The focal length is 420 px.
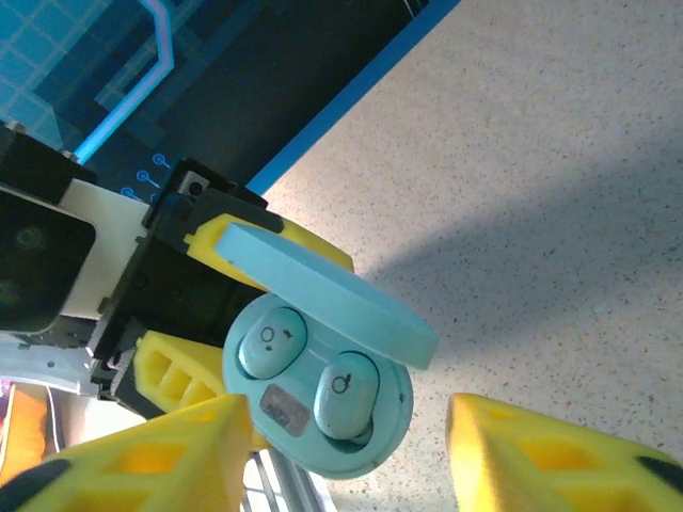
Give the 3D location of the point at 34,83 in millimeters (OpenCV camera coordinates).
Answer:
(-385, -221, 517)

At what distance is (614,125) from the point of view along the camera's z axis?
395 millimetres

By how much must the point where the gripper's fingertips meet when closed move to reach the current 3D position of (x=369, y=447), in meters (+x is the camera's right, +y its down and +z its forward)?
(0.005, 0.011, 0.009)

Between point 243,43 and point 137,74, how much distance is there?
0.501 ft

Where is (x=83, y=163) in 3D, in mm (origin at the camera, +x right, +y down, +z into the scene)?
(-373, -139, 595)

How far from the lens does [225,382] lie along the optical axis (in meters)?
0.123

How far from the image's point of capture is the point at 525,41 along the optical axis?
0.509 meters

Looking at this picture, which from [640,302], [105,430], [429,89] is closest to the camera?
[640,302]

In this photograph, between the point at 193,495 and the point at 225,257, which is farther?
the point at 225,257

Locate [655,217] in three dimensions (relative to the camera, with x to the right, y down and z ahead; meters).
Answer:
(0.256, -0.035, 0.338)

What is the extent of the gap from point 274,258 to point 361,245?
40.6 centimetres

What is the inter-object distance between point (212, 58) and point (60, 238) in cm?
54.6

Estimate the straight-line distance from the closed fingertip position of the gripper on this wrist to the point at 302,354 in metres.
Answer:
0.025

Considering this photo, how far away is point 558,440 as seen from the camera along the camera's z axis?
0.230ft

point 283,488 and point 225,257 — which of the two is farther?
point 283,488

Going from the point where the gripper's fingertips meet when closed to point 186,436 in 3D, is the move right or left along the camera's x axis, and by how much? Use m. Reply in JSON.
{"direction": "left", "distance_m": 0.028}

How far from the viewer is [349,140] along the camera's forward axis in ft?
2.002

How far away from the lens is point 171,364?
140 millimetres

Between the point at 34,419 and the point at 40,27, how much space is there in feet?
1.907

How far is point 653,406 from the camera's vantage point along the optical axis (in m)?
0.284

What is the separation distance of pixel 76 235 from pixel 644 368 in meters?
0.354

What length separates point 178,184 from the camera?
0.173 metres

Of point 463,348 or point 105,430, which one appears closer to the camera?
point 463,348

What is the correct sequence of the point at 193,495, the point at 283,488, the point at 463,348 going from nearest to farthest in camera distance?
the point at 193,495 → the point at 463,348 → the point at 283,488

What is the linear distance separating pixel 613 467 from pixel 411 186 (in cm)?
45.8

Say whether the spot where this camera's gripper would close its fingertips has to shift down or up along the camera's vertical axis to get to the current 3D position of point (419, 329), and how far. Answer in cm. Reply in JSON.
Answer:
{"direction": "up", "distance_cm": 2.0}

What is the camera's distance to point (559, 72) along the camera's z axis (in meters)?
0.459
